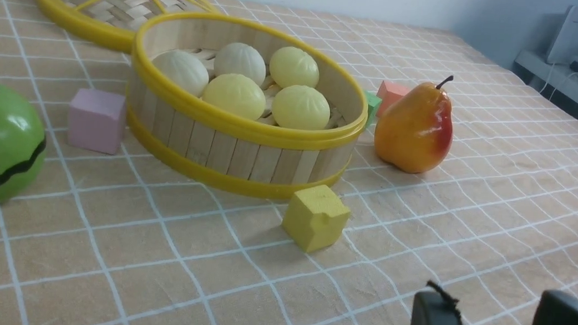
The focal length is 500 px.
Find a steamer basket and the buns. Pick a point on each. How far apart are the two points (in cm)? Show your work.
Steamer basket: pixel (239, 158), depth ≈ 39.9 cm
Buns: pixel (233, 95), depth ≈ 42.2 cm
Offset across the image ≈ 5.6 cm
Depth offset = 42.2 - 39.9 = 2.3 cm
Total distance = √(offset across the image² + depth offset²) = √(5.6² + 2.3²) = 6.1 cm
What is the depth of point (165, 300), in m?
0.31
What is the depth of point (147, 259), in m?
0.33
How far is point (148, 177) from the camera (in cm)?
39.3
